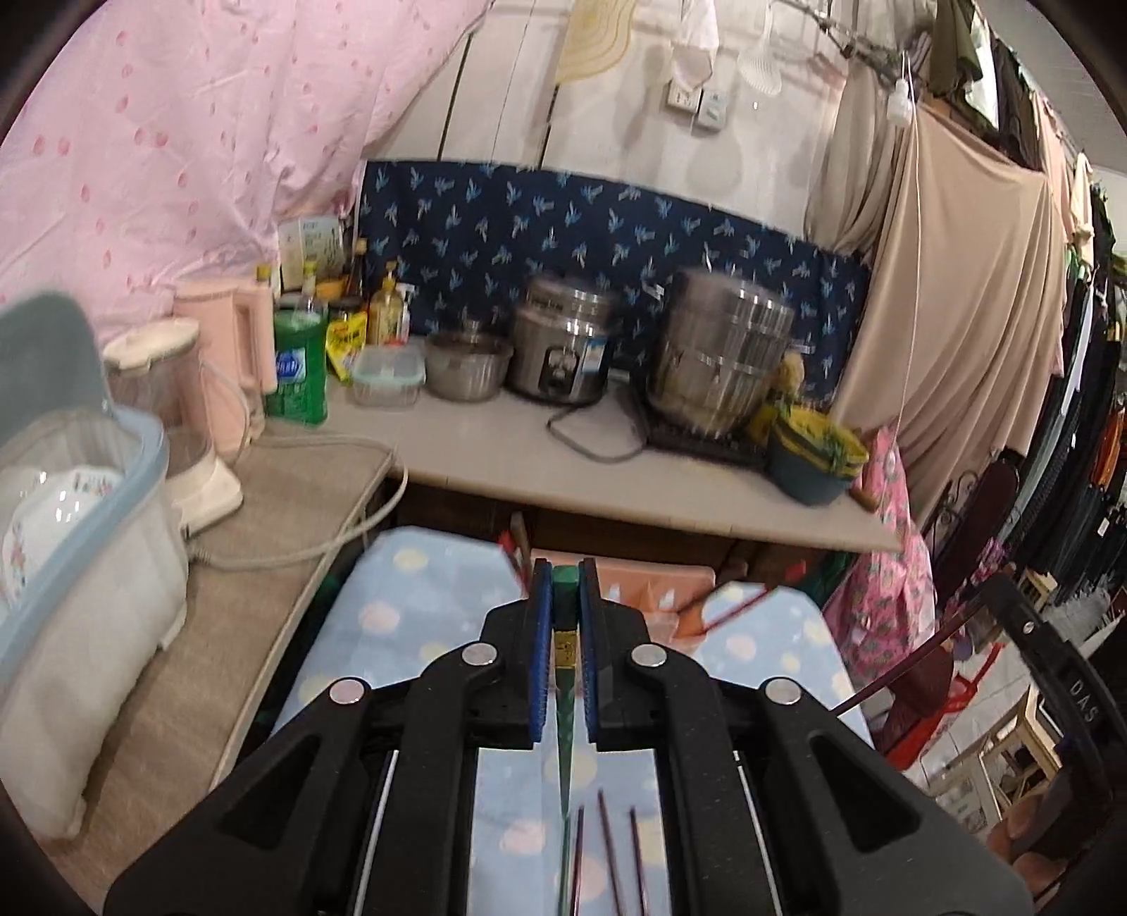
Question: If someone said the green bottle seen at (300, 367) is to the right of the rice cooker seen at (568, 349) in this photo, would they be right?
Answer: No.

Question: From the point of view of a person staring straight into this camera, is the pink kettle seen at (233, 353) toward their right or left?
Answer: Right.

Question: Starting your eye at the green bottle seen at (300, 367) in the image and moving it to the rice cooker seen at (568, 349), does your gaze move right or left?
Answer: Right.

